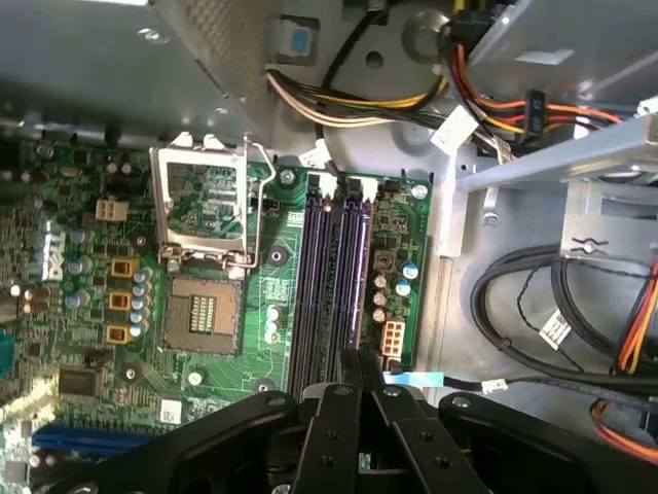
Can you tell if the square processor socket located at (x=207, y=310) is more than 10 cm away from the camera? yes
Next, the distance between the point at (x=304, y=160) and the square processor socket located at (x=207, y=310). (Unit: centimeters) 9.9
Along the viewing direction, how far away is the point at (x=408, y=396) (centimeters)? 11.9
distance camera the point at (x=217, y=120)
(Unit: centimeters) 16.7
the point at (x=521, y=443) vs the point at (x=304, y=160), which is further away point at (x=304, y=160)
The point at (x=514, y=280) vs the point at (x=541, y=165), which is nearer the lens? point at (x=541, y=165)
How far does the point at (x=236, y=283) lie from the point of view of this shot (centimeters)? 22.0
